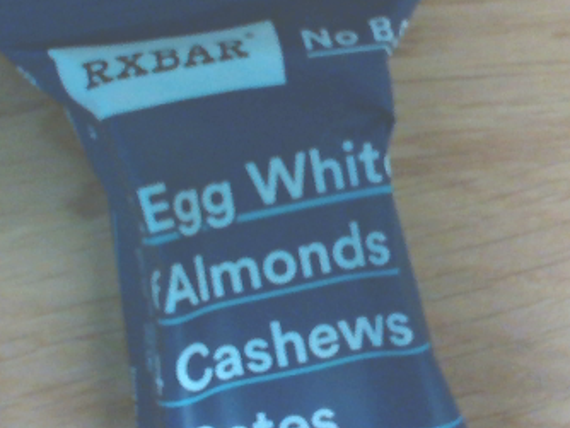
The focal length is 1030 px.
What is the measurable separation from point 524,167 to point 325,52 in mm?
43

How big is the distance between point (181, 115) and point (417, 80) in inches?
1.76

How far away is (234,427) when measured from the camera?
0.467 feet

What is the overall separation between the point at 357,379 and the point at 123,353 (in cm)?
3.8

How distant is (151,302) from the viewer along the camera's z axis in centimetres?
14.4

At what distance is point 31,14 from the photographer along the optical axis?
0.479 ft

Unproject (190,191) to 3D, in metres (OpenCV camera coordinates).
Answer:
(-0.013, -0.003, 0.142)

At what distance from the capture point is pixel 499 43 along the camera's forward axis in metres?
0.170

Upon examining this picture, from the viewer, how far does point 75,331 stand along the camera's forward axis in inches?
6.29

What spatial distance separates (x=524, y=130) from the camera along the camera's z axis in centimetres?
17.0

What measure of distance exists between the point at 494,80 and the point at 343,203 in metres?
0.040

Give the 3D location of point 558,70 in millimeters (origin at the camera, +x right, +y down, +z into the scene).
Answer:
(44, -23, 171)

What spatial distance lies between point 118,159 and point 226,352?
1.20 inches

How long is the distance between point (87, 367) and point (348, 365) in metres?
0.042

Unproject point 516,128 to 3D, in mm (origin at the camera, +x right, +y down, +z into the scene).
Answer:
(37, -14, 170)

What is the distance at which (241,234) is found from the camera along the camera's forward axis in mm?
143

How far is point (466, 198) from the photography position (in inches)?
6.64

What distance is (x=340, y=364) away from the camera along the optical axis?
145 mm
